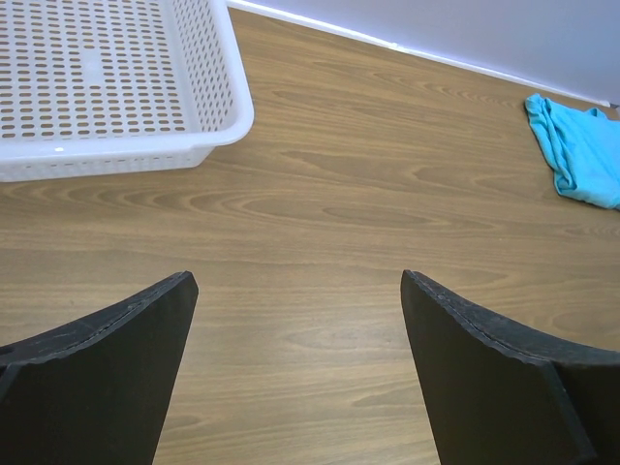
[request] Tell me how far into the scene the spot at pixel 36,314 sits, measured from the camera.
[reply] 31.7 cm
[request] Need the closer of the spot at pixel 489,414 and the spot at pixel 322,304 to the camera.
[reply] the spot at pixel 489,414
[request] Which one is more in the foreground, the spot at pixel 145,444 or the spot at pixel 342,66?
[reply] the spot at pixel 145,444
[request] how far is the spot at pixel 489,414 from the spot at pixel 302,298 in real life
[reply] 33.0 cm
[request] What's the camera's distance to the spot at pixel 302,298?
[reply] 40.3 cm
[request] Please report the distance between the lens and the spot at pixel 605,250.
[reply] 60.6 cm
